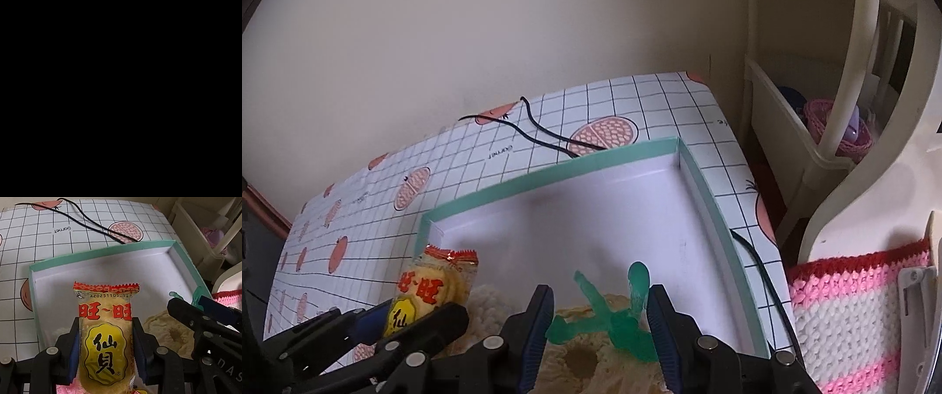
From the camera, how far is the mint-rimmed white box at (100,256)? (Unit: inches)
7.8 in
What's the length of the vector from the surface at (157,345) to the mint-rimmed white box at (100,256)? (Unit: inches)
5.7 in
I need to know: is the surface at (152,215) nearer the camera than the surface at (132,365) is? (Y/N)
N
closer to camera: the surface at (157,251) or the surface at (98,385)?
the surface at (98,385)
